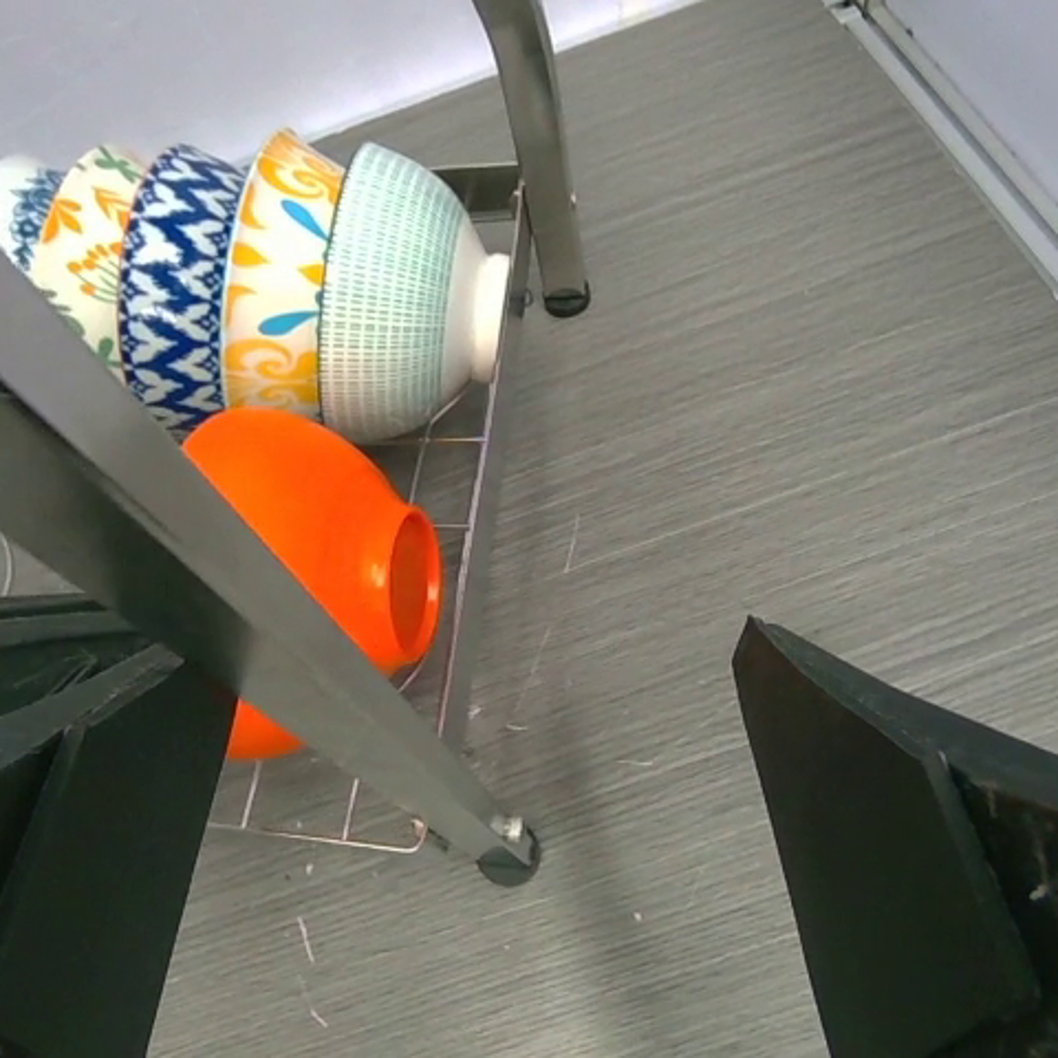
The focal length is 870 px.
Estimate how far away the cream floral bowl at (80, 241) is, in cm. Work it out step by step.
True size ≈ 3.2 cm
Edges: (35, 255), (120, 263)
Size in pixels = sqrt((120 - 35)^2 + (263 - 255)^2) = 85 px
Depth = focal length * true size / size in pixels = 870 * 3.2 / 85 = 32.8 cm
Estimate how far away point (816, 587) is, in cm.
33.8
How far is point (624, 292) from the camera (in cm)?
42.1
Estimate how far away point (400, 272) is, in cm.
28.8
